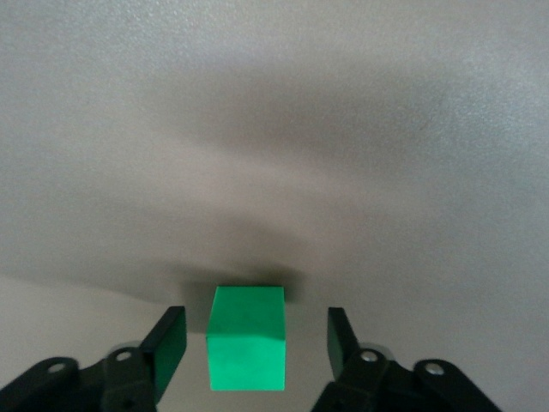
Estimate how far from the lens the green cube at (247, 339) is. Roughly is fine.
Looks like 14 cm.

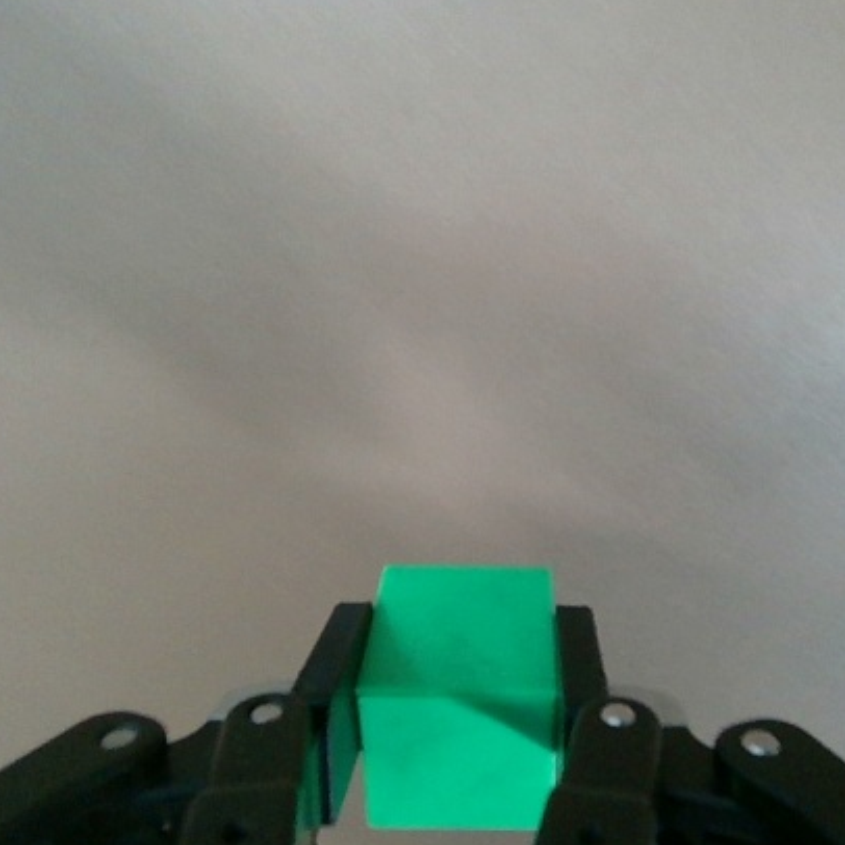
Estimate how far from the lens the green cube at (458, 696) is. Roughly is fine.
Looks like 13 cm.

